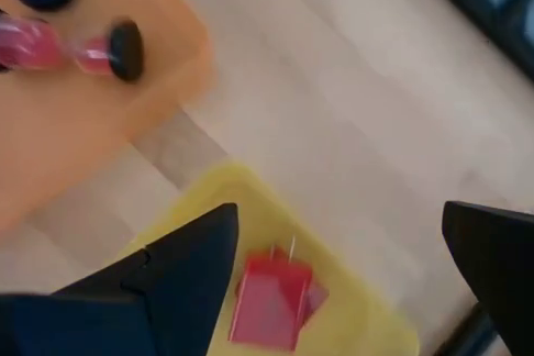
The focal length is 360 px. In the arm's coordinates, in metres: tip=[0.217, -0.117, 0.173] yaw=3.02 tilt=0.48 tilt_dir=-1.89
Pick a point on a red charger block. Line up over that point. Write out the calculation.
Red charger block: pixel (270, 307)
Where the gripper would land: (299, 205)
Gap right in the picture: about -0.022 m
Gap up in the picture: about -0.066 m
Picture right, in the arm's axes = (cos(yaw), sin(yaw)) = (cos(3.02), sin(3.02)) = (-0.993, 0.121)
Picture up, in the arm's axes = (-sin(yaw), cos(yaw)) = (-0.121, -0.993)
Move = gap right * picture right + gap up * picture up = -0.022 * (-0.993, 0.121) + (-0.066) * (-0.121, -0.993) = (0.030, 0.063) m
New position = tip + move = (0.217, -0.117) + (0.030, 0.063) = (0.247, -0.054) m
Length of the move = sqrt(0.030^2 + 0.063^2) = 0.070 m
Lined up already (within 0.02 m)? 0.070 >= 0.02, so no
